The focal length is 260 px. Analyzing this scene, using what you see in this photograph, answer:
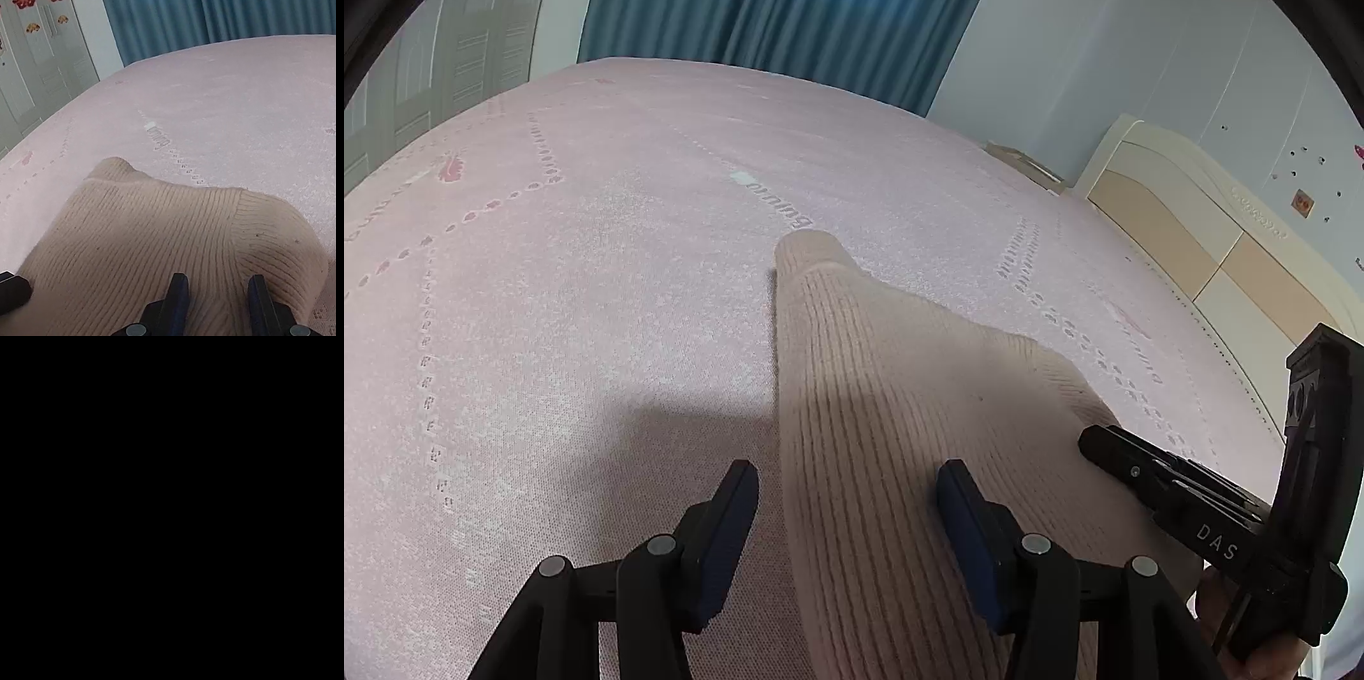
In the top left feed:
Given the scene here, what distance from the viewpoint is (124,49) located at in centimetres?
215.7

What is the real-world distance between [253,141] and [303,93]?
7.69 inches

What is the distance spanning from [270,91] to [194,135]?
19.9 cm

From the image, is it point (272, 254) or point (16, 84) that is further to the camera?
point (16, 84)

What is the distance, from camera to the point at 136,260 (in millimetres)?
152

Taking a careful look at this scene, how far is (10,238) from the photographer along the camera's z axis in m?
0.325

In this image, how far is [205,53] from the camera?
106.9 centimetres

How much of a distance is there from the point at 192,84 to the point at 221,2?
58.10 inches

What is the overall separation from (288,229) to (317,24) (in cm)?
200.3

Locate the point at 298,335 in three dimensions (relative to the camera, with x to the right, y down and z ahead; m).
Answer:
(0.039, 0.051, 0.060)

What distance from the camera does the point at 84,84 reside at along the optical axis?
2291 millimetres

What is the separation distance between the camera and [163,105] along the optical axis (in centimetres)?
54.4

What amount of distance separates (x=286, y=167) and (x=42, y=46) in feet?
7.266

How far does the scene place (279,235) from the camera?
133mm

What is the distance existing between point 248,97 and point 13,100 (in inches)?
69.37

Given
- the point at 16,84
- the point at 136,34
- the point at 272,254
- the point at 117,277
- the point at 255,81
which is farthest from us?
the point at 136,34

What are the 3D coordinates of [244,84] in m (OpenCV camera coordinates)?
(0.157, -0.187, 0.528)

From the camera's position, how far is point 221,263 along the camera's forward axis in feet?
0.426

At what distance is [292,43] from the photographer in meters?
0.906

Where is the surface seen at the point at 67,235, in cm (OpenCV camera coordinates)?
(-8.0, 4.9, 19.0)

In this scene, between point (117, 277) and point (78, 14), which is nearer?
point (117, 277)

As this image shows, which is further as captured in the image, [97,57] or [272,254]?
[97,57]

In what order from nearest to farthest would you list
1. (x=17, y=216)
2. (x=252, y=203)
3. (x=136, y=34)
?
(x=252, y=203), (x=17, y=216), (x=136, y=34)
